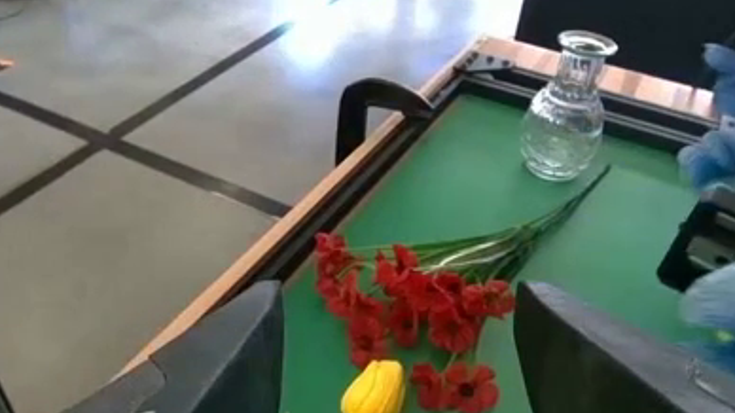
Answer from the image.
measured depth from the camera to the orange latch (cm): Orange latch not visible
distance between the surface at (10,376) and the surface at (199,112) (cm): 123
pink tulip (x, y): Not in frame
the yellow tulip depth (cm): 37
